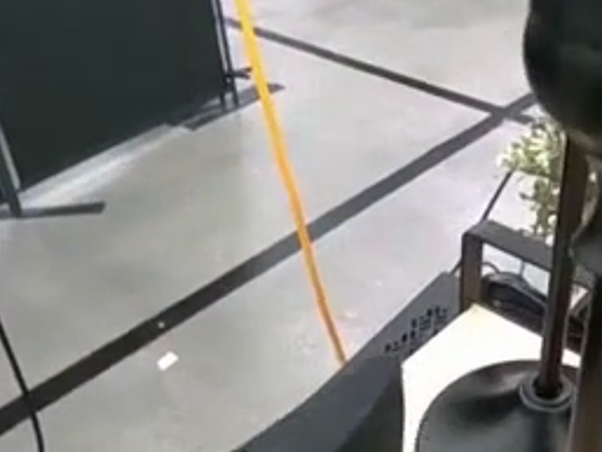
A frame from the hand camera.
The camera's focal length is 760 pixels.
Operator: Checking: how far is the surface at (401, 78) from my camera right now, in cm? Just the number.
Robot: 289
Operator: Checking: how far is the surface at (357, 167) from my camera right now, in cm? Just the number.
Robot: 237
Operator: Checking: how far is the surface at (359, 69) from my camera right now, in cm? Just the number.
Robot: 301
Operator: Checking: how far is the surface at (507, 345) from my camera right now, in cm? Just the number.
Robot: 23
